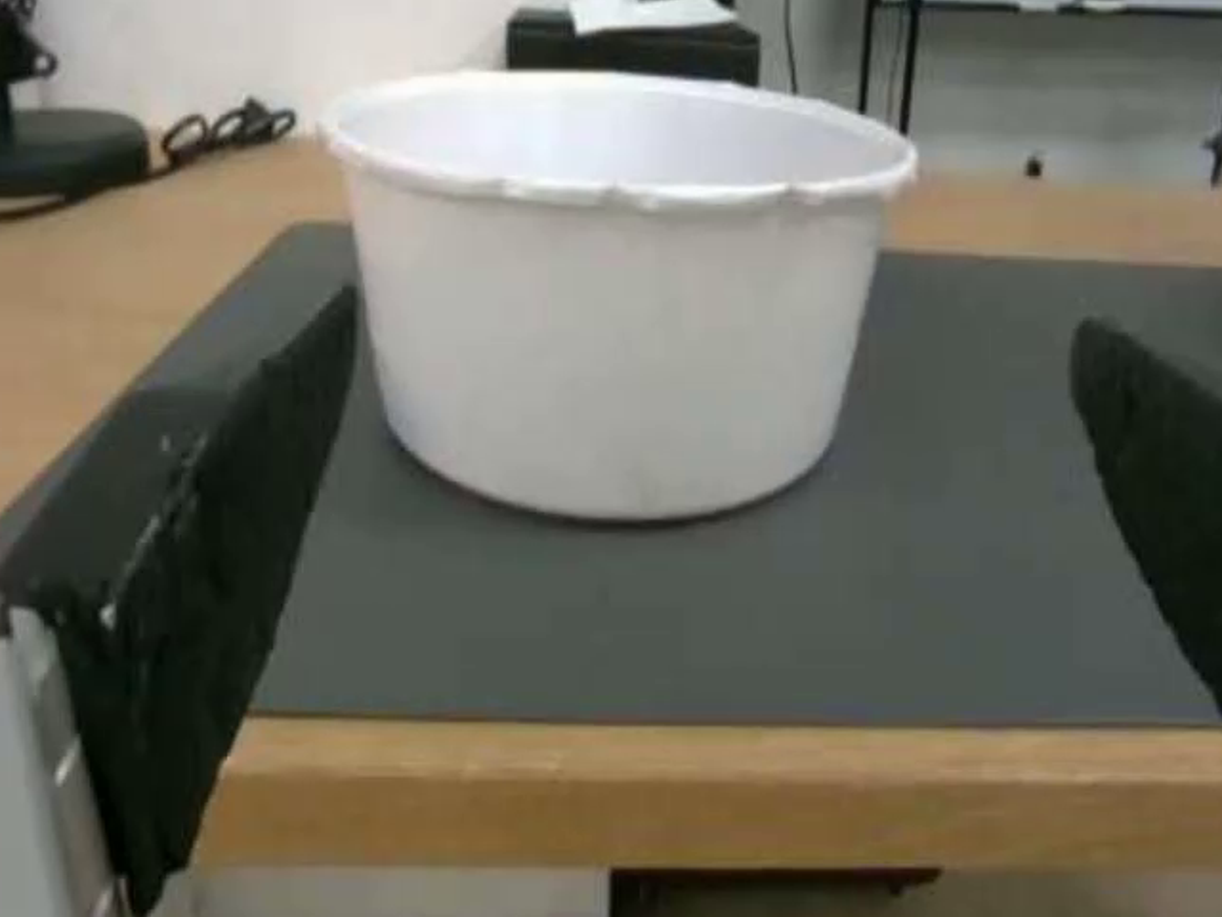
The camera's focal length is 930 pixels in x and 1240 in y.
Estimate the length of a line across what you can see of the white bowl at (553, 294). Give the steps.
Real span ≈ 18.5 cm
Edges: (359, 285), (865, 309)
Span in the image = sqrt((865 - 359)^2 + (309 - 285)^2) = 507 px
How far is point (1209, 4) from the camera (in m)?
2.919
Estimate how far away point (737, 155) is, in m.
0.456
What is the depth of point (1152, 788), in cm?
26.3
